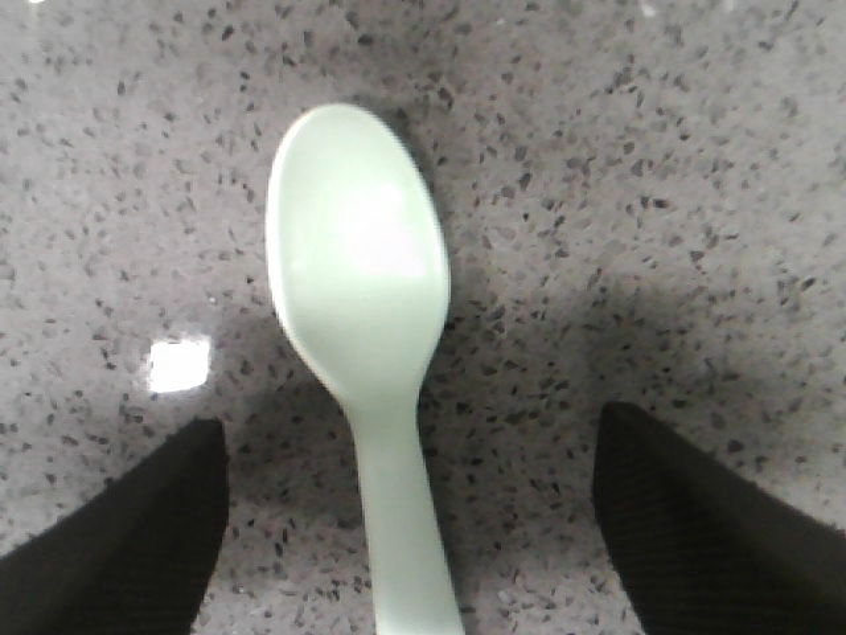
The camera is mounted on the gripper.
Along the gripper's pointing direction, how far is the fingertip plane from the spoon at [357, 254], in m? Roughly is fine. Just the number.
0.01
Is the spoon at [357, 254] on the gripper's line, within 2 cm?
Nope
